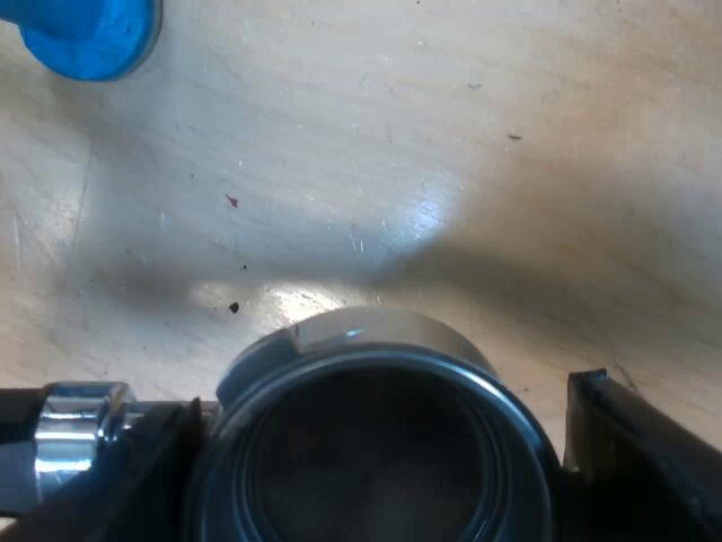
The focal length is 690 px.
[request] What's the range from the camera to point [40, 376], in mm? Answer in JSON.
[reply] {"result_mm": 273}
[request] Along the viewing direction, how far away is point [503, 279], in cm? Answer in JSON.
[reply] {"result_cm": 23.4}
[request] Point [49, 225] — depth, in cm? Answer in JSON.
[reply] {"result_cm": 26.3}
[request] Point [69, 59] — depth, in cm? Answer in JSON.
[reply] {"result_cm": 23.7}
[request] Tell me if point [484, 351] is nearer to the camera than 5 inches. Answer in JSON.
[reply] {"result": false}
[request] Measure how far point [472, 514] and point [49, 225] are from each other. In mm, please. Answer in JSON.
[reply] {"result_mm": 206}
